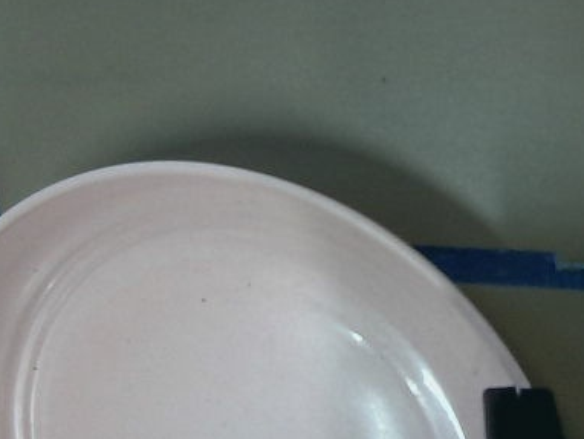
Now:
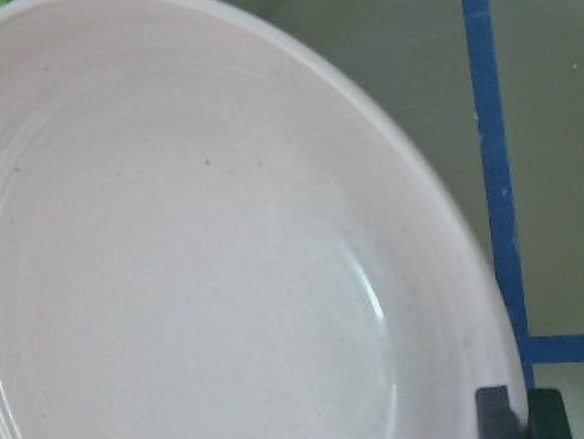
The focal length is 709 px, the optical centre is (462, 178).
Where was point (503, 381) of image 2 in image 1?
moved
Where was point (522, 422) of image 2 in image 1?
on the gripper
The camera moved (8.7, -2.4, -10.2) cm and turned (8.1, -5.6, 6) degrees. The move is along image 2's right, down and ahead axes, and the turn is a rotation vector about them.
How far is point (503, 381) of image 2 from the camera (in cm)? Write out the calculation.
In image 1: it moved, so can't triangulate
Depth ≈ 14.8 cm
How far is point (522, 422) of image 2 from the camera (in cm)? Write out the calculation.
In image 1: it moves with the camera, so can't triangulate
Depth ≈ 14.7 cm
